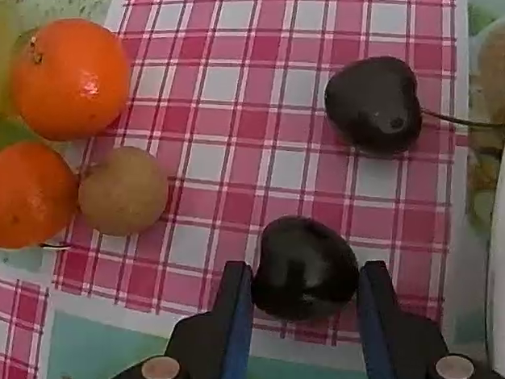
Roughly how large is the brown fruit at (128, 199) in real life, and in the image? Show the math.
Real size ≈ 2.4 cm
Edges: (97, 161), (150, 227)
Size in pixels = √((150 − 97)² + (227 − 161)²) = 85 px
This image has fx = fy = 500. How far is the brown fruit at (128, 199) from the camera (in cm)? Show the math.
Distance = focal length × real size ÷ size in pixels = 500 × 2.4 ÷ 85 = 14.1 cm
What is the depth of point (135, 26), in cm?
17.2
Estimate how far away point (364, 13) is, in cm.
15.7
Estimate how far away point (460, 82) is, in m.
0.144
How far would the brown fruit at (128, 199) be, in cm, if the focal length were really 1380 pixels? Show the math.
Distance = focal length × real size ÷ size in pixels = 1380 × 2.4 ÷ 85 = 39.0 cm
